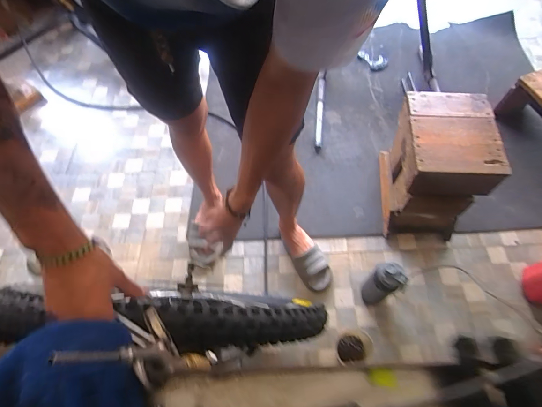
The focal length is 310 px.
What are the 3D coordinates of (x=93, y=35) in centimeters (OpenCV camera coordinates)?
(-97.3, -92.5, 178.3)

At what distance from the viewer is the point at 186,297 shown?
2.529 ft

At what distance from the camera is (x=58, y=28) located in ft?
6.378

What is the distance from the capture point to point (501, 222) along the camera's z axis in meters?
1.161

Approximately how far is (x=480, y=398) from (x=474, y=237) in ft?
3.901

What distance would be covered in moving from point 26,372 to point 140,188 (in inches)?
49.45

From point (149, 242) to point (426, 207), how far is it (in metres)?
1.067

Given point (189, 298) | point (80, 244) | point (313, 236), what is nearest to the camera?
point (80, 244)

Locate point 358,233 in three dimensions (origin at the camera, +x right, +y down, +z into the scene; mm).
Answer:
(353, 120, 1220)

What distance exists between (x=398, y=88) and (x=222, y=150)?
0.939 meters

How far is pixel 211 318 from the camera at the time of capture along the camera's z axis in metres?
0.479

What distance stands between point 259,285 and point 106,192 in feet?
2.663

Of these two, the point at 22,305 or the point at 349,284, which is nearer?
the point at 22,305

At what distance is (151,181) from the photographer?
141.3 cm

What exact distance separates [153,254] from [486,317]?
126.2 cm

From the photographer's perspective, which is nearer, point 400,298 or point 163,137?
point 400,298

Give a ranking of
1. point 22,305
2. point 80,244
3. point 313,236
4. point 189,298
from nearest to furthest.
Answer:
1. point 80,244
2. point 22,305
3. point 189,298
4. point 313,236

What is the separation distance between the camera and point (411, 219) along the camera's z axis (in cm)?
108.4

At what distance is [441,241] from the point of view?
1148 millimetres

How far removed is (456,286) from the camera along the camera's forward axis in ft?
3.780

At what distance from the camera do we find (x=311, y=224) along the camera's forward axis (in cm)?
126.5

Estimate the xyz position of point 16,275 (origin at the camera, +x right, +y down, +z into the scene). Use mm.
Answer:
(-942, 270, 1224)
